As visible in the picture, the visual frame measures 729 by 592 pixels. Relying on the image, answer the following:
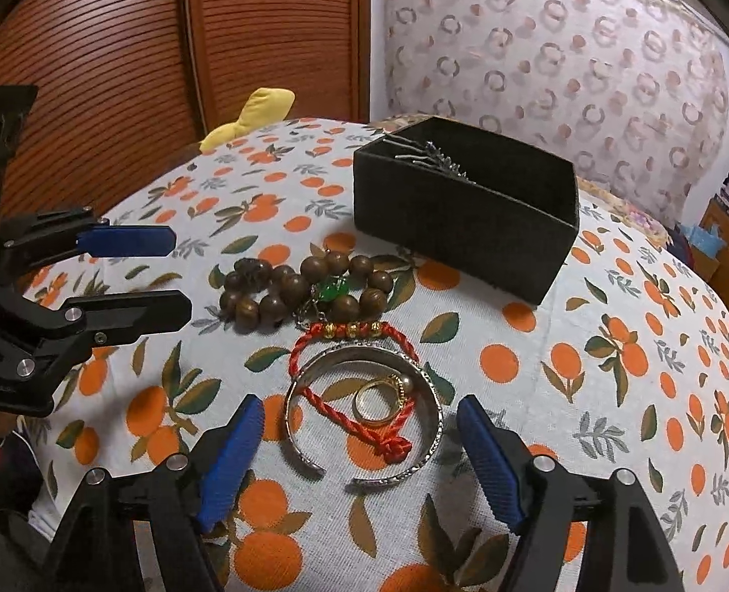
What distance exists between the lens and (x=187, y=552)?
3.9 cm

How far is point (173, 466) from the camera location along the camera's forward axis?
0.064 meters

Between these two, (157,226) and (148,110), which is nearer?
(157,226)

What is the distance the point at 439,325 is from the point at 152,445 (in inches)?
5.97

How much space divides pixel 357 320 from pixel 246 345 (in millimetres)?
56

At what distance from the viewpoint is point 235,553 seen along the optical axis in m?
0.078

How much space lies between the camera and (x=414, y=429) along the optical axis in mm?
117

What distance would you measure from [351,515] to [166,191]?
33.8 centimetres

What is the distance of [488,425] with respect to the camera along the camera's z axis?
9.2 cm

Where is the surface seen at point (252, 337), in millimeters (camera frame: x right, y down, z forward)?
(-56, 20, 147)

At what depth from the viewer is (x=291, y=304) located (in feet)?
0.478

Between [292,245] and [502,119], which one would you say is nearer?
[292,245]

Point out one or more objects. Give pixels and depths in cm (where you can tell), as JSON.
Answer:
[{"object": "red cord bracelet", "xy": [352, 331]}, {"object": "gold ring", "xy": [378, 407]}, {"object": "orange-print cloth", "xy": [589, 384], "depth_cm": 12.7}, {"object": "silver cuff bangle", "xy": [307, 371]}]

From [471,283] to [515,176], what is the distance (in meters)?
0.125

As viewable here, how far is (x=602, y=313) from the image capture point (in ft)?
0.526

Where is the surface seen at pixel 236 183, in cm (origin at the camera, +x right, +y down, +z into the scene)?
(-12.2, -11.0, 26.8)

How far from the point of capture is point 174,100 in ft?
1.948
